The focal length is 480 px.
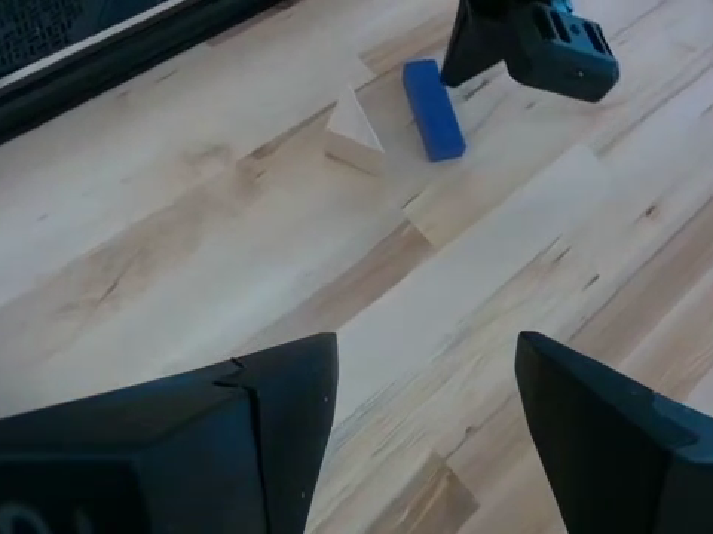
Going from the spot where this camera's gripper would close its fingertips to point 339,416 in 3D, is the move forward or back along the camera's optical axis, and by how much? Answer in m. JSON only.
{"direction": "forward", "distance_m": 0.172}

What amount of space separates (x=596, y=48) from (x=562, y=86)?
0.97 inches

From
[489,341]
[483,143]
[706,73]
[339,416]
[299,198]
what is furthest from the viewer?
[706,73]

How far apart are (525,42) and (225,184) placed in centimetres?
20.2

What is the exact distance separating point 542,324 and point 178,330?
22.8 cm

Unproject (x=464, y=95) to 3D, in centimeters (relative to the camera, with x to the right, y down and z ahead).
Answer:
(8.2, -13.0, 36.2)

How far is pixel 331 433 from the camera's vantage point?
27.8 centimetres

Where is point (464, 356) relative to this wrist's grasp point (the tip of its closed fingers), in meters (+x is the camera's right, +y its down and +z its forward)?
(0.051, 0.036, 0.189)

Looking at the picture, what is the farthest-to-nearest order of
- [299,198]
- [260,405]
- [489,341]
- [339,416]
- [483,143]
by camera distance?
1. [483,143]
2. [299,198]
3. [489,341]
4. [339,416]
5. [260,405]

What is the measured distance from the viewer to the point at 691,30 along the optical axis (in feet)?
1.327

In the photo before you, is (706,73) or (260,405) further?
(706,73)

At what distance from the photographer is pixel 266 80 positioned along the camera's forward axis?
1.155ft

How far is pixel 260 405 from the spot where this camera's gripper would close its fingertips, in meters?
0.050

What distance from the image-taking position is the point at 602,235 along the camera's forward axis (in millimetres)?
333

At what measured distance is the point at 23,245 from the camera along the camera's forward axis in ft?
0.985

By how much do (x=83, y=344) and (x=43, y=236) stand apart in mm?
74

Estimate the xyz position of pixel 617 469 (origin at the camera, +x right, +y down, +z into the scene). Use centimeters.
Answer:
(3.7, 2.9, 6.5)

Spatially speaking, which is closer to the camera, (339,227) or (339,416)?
(339,416)

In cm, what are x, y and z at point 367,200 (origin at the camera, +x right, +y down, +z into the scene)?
(0.8, -4.5, 32.7)

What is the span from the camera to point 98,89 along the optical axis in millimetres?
335

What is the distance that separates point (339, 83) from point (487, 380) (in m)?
0.234

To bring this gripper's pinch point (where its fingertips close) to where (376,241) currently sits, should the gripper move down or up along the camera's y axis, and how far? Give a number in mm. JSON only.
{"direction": "up", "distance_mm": 37}

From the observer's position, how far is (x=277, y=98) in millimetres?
348

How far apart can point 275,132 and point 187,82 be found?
0.241ft

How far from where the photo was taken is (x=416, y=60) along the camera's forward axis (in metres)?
0.369

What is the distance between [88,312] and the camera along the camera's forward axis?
290 mm

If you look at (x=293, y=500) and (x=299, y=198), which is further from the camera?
(x=299, y=198)
